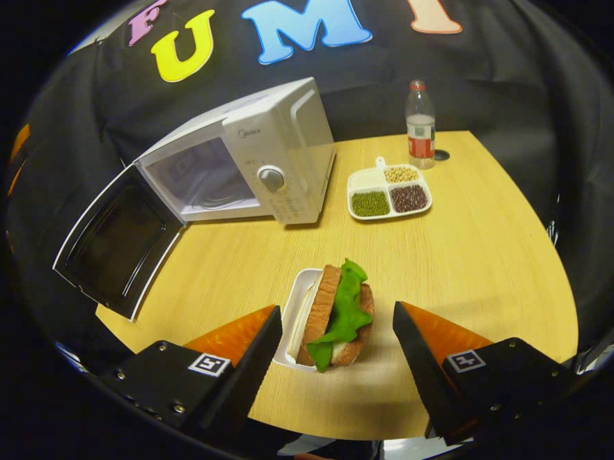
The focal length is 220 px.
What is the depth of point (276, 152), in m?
0.298
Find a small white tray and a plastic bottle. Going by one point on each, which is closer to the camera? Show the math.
Small white tray: pixel (368, 179), depth ≈ 46.4 cm
Plastic bottle: pixel (420, 109), depth ≈ 36.8 cm
Depths: 36.8 < 46.4
Closer to the camera: plastic bottle
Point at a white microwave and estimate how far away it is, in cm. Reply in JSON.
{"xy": [241, 163], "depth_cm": 31.5}
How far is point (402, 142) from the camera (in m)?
0.584
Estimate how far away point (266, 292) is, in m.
0.336
